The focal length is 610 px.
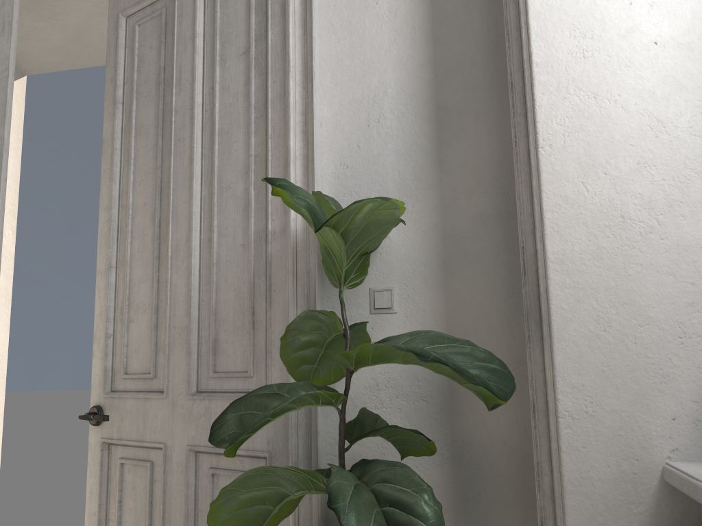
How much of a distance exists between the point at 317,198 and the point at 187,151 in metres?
0.76

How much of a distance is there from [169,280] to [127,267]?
0.28 metres

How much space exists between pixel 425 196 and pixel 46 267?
43.9 meters

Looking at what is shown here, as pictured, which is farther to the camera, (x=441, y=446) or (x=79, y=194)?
(x=79, y=194)

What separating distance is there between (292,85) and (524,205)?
0.89 metres

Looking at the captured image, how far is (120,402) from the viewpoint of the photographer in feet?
7.53

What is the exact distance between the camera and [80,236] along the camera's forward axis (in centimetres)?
4090

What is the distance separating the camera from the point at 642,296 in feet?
4.33

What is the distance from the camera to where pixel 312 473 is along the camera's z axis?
4.62ft

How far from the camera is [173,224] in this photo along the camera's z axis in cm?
224

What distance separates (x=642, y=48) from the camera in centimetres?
140

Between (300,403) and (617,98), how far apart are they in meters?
1.00

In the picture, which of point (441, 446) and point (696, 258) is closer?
point (696, 258)

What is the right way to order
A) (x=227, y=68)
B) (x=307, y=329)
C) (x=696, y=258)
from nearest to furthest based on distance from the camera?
(x=696, y=258)
(x=307, y=329)
(x=227, y=68)

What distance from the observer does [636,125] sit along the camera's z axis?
1.38 metres

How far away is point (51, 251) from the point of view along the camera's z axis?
133ft

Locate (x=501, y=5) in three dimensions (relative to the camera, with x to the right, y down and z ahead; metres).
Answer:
(0.46, -0.81, 1.87)

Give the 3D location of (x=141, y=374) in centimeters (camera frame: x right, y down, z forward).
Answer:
(-78, 40, 228)

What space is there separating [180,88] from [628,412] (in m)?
1.89

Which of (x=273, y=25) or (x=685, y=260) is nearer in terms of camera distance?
(x=685, y=260)

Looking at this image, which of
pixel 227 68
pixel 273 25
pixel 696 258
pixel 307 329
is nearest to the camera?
pixel 696 258

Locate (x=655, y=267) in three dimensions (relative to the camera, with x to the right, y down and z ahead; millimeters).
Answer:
(664, -2, 1324)

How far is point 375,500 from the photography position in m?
1.22
